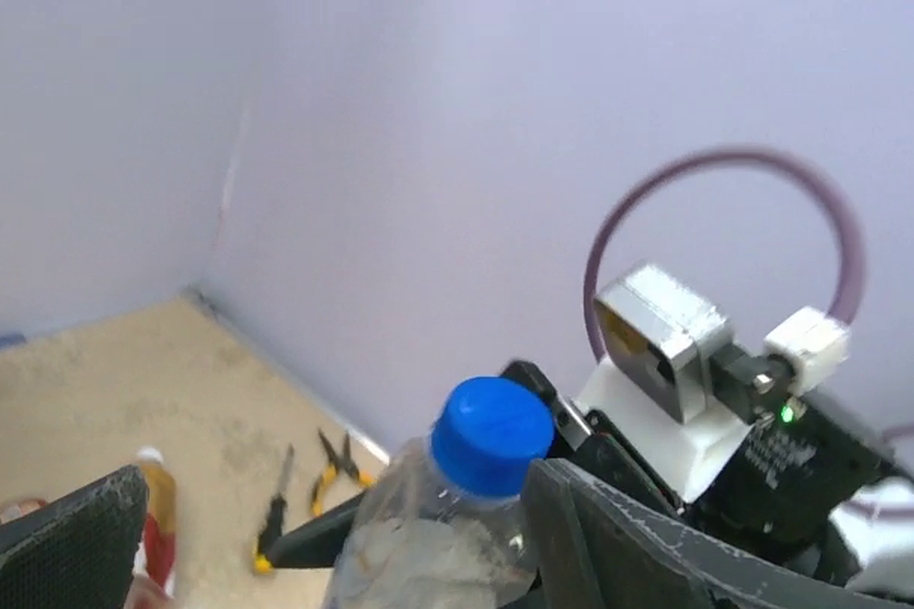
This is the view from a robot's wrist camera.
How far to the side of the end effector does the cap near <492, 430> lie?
right by 0.04 m

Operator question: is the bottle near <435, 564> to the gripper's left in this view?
no

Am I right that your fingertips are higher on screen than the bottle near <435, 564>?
yes

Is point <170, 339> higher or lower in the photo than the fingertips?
higher

